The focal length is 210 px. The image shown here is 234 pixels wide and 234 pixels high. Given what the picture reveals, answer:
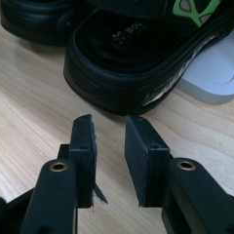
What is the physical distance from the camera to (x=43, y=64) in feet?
0.561

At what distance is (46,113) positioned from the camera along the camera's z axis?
15.1 cm

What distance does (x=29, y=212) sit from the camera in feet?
0.156

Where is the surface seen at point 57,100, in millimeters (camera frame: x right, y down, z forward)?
(-45, -12, 156)

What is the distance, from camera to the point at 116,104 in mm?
128

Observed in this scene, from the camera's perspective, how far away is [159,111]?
15.7 centimetres

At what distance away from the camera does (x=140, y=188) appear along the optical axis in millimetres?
78

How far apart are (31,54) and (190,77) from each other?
0.129m

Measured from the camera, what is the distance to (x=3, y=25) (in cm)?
15.1

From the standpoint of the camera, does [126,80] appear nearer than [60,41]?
Yes

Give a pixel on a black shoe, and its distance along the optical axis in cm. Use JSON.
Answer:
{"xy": [129, 73], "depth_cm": 12.1}

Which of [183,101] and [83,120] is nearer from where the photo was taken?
[83,120]

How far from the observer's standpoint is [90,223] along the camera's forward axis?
0.397 feet

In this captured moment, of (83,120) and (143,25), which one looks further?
(143,25)

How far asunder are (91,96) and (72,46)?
33 mm

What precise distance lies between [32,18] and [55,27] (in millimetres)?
16

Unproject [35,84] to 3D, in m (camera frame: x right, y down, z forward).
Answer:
(-0.065, -0.026, 0.162)

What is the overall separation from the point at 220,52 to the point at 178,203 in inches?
5.71
